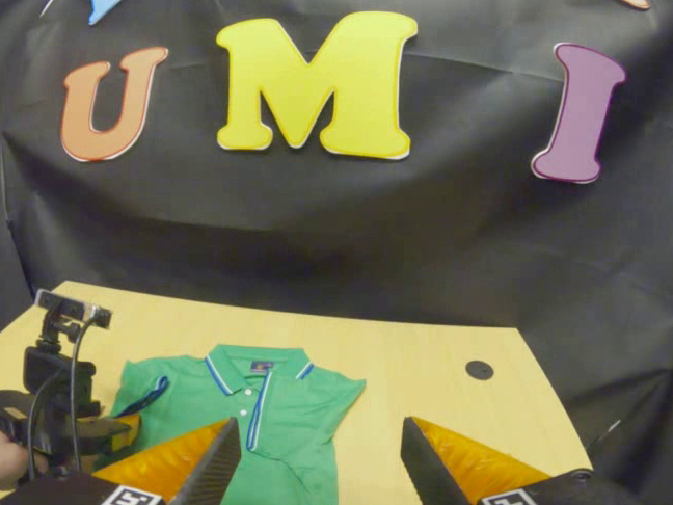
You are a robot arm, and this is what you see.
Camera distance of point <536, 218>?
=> 52.3 centimeters
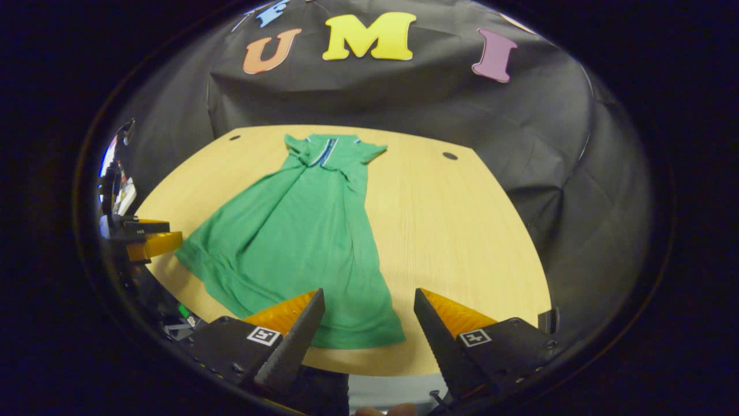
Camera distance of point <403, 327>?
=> 18.8 centimeters
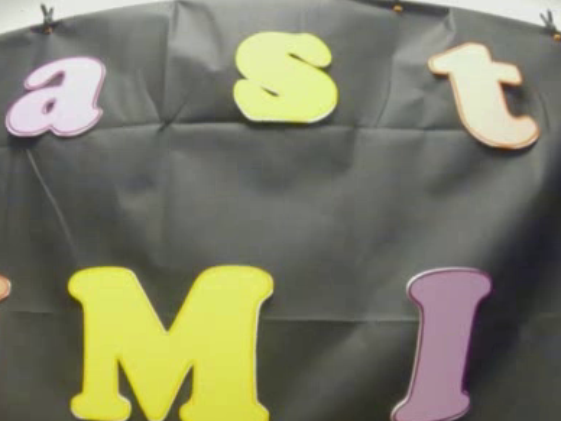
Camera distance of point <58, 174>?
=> 83.7 centimeters
